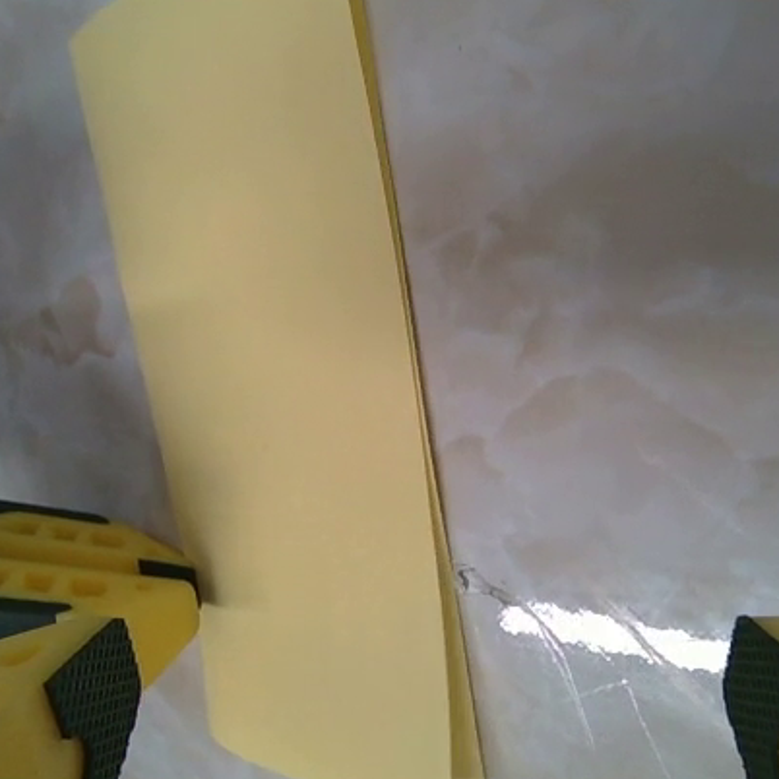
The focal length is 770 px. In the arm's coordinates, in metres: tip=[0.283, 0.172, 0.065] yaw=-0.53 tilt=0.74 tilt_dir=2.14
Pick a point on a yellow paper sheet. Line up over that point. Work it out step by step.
Yellow paper sheet: pixel (227, 78)
Where the gripper would land: (626, 530)
Gap right in the picture ≈ -0.104 m
Gap up in the picture ≈ 0.092 m
Picture right, in the arm's axes = (cos(yaw), sin(yaw)) = (cos(-0.53), sin(-0.53)) = (0.863, -0.506)
Picture up, in the arm's axes = (-sin(yaw), cos(yaw)) = (0.506, 0.863)
Move = gap right · picture right + gap up · picture up = -0.104 · (0.863, -0.506) + 0.092 · (0.506, 0.863) = (-0.043, 0.132) m
New position = tip + move = (0.283, 0.172) + (-0.043, 0.132) = (0.240, 0.304) m
Distance to move = √((-0.043)² + 0.132²) = 0.139 m
Lined up to begin with (within 0.02 m)? 0.139 ≥ 0.02, so no
